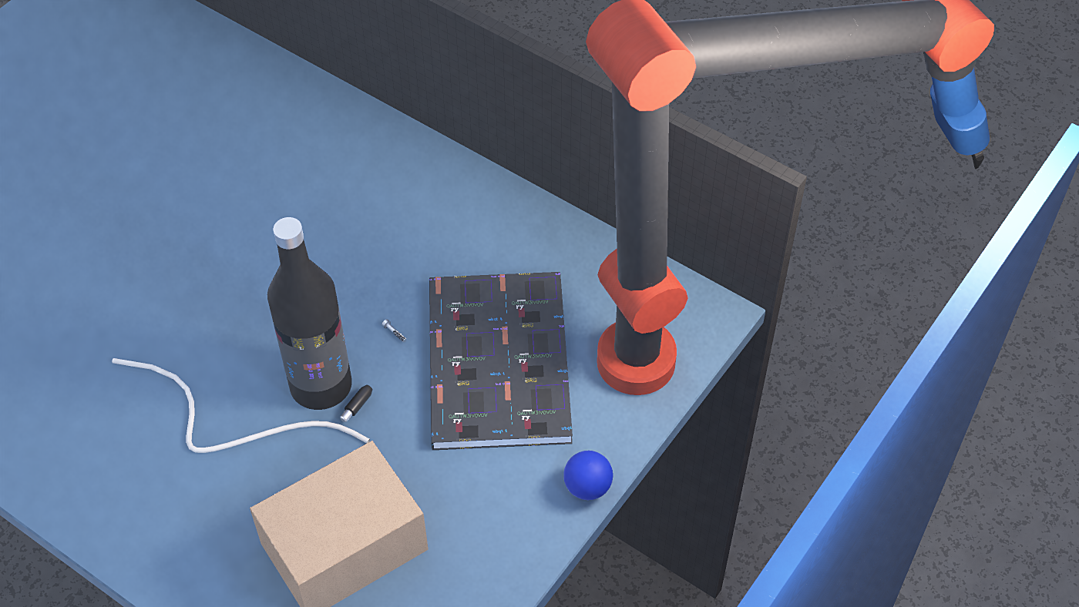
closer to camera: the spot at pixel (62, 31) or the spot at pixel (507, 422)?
The spot at pixel (507, 422)

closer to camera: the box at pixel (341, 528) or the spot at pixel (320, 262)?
The box at pixel (341, 528)

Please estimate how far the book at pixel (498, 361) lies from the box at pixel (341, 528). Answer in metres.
0.32 meters

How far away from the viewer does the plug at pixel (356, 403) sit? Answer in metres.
1.86 meters

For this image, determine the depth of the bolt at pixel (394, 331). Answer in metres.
1.93 meters

